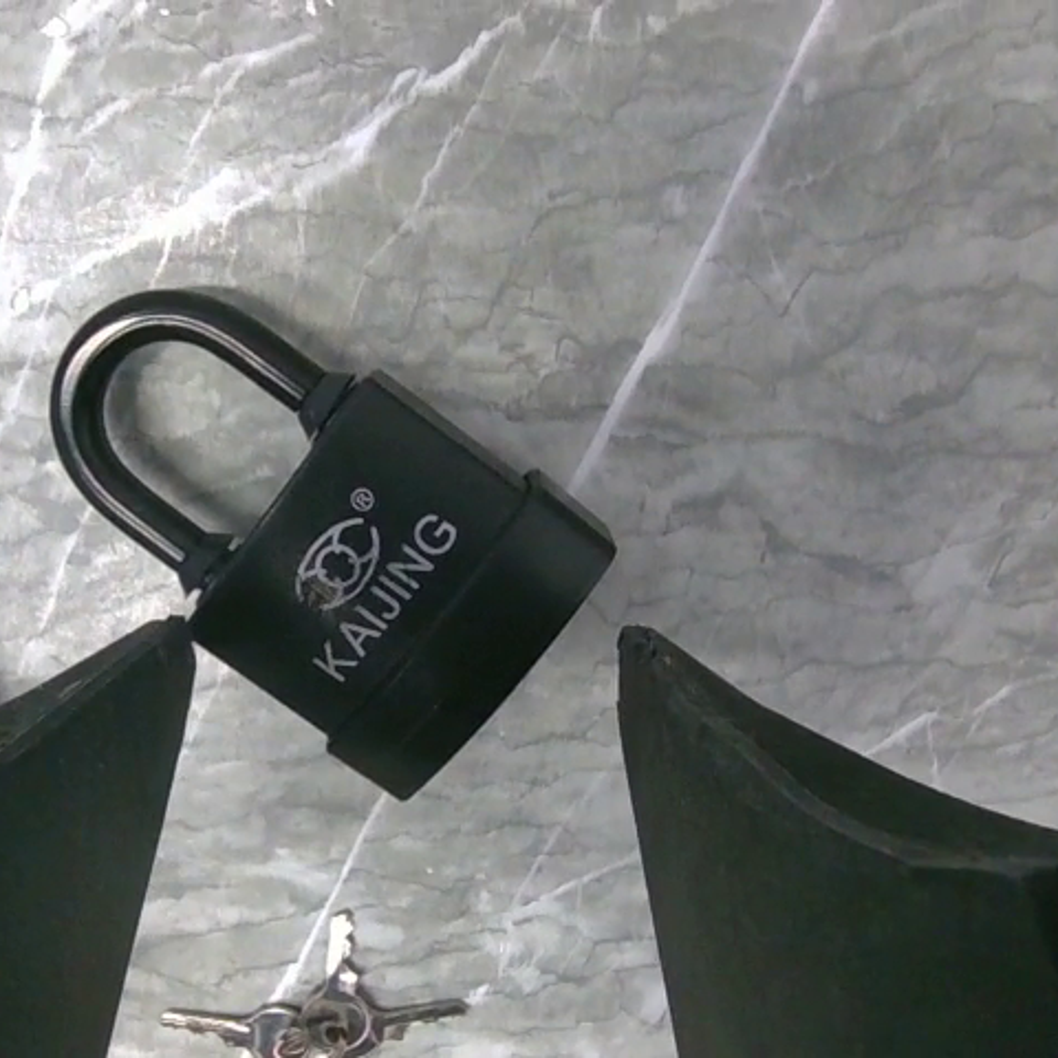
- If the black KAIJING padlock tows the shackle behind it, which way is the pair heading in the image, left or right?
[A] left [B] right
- B
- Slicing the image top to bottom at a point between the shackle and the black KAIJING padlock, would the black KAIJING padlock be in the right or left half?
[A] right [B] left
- A
